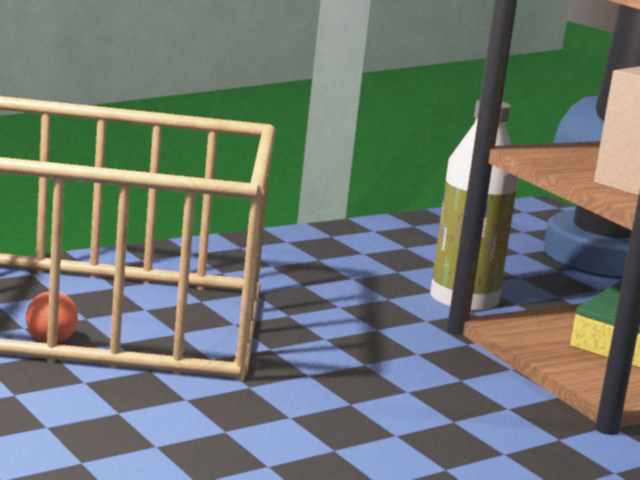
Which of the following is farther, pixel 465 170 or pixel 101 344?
pixel 465 170

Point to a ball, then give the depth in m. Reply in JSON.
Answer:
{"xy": [41, 317], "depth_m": 1.009}

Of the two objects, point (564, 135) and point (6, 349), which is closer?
point (6, 349)

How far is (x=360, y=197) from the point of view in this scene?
145.56 inches

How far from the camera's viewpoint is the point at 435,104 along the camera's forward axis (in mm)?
4952

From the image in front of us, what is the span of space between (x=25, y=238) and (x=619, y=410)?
2.306 m

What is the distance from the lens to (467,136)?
1.176 metres

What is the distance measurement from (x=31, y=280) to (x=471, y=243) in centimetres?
37.8

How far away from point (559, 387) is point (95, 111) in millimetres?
443

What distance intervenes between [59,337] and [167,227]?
2269 millimetres

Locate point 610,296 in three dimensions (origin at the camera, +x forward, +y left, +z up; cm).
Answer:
(112.9, -24.5, -4.8)

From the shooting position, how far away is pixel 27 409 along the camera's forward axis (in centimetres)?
92.2

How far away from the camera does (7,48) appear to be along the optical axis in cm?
408.1

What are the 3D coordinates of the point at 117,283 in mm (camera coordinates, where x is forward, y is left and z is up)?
(978, 148, -32)

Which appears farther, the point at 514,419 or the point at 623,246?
the point at 623,246

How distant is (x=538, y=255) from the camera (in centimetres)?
136.5

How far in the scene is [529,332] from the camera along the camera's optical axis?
3.694 feet

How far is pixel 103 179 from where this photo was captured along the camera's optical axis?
3.121 ft
